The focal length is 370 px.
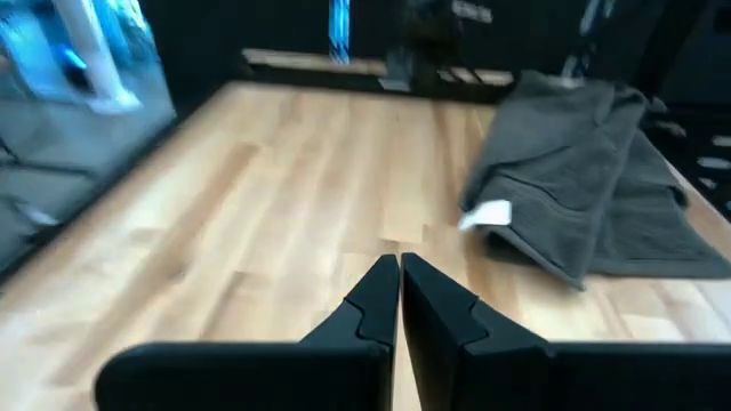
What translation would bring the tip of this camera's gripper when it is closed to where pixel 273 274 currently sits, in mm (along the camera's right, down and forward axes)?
(-100, 42, 241)

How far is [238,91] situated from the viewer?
690mm

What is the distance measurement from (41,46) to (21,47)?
116mm

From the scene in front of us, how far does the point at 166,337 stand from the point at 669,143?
847mm

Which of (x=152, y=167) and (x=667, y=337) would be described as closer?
(x=667, y=337)

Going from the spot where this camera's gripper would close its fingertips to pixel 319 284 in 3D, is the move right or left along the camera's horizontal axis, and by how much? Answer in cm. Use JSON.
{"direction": "left", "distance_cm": 5.6}

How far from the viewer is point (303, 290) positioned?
337 millimetres

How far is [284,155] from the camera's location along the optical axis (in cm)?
51.7

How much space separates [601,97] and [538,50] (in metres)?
0.258

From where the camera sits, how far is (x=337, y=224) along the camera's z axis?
0.410m

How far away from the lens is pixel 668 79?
666mm

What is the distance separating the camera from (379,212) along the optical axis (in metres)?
0.428

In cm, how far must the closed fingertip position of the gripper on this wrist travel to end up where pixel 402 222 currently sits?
30.9

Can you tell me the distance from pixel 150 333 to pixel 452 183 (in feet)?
1.209

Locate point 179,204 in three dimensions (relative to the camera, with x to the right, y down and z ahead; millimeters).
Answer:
(-217, -6, 423)

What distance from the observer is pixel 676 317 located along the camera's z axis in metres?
0.331

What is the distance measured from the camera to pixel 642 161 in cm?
48.2

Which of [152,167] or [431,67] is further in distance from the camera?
[431,67]

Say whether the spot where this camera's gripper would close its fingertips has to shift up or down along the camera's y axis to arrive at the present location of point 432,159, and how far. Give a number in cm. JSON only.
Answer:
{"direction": "up", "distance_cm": 9.1}

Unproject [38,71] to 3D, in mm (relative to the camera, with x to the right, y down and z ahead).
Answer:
(-2237, -939, 2481)

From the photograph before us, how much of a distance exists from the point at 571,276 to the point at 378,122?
38.2 centimetres

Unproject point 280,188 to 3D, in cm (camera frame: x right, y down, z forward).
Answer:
(-10.8, -2.6, 45.6)

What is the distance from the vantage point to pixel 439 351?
70 millimetres

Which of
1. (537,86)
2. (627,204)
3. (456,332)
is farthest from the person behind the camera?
(537,86)

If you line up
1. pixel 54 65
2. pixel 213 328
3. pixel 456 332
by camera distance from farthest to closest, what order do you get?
pixel 54 65 → pixel 213 328 → pixel 456 332

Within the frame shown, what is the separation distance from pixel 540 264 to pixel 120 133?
8.535ft

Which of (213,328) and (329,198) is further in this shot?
(329,198)
